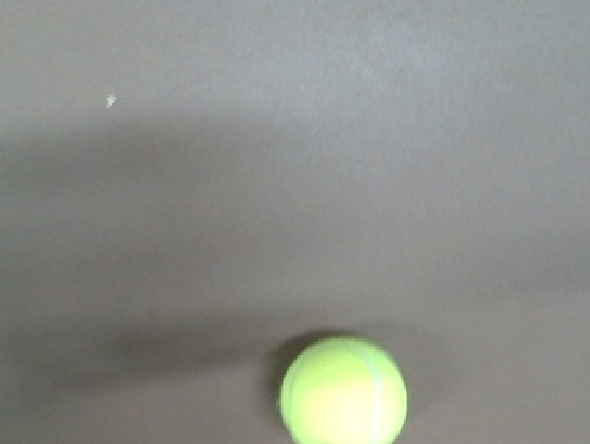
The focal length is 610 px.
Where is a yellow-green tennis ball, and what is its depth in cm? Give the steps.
Pixel: (342, 397)
Edges: (288, 429), (399, 373)
Size in pixels = √((399 − 288)² + (429 − 373)²) = 124 px
Physical size ≈ 6.5 cm
Distance = focal length × physical size ÷ size in pixels = 610 × 6.5 ÷ 124 = 32.0 cm
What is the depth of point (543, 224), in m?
0.34
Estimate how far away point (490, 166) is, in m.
0.33
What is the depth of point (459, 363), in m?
0.36
